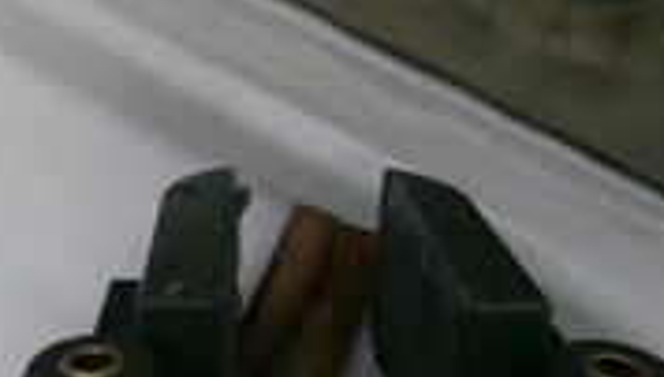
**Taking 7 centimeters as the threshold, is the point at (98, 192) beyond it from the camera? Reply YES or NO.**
YES

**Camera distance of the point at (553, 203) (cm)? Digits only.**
12

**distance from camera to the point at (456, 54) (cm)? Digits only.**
12

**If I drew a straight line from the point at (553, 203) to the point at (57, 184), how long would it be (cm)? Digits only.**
7

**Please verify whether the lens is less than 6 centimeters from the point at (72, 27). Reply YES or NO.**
NO

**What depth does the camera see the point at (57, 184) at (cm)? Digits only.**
11

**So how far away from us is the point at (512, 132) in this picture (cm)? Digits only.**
13

